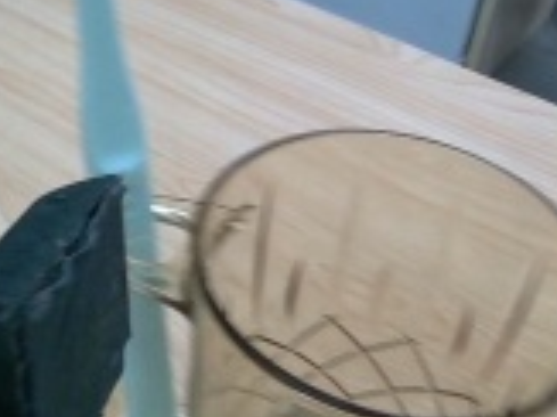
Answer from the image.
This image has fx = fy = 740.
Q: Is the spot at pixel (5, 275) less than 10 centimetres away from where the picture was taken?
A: yes
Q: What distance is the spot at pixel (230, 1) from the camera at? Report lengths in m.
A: The range from the camera to the spot at pixel (230, 1) is 0.448 metres.
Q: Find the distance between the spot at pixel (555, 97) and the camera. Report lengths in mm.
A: The spot at pixel (555, 97) lies at roughly 1588 millimetres from the camera.
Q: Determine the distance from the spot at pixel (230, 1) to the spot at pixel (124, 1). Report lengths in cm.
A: A string stretched from the spot at pixel (230, 1) to the spot at pixel (124, 1) would measure 6.3 centimetres.
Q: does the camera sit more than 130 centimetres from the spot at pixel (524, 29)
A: yes
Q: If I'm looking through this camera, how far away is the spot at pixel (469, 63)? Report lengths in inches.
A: Seen from the camera, the spot at pixel (469, 63) lies at a depth of 59.2 inches.
